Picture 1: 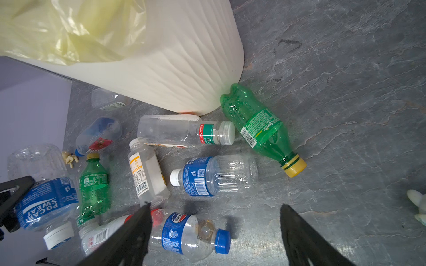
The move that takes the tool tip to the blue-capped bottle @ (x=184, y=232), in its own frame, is 5cm left, 17cm down and 9cm forward.
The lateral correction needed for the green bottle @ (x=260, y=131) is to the right.
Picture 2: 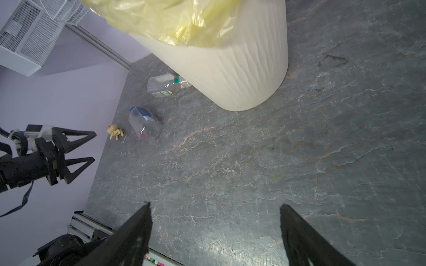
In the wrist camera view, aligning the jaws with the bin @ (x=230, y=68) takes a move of 3cm right and 6cm up.
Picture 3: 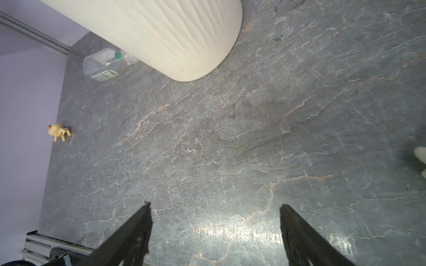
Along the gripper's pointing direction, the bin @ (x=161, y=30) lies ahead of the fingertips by 16cm.
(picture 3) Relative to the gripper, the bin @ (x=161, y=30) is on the left.
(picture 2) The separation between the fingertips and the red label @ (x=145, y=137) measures 45cm.
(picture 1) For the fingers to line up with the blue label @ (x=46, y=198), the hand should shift 27cm left.
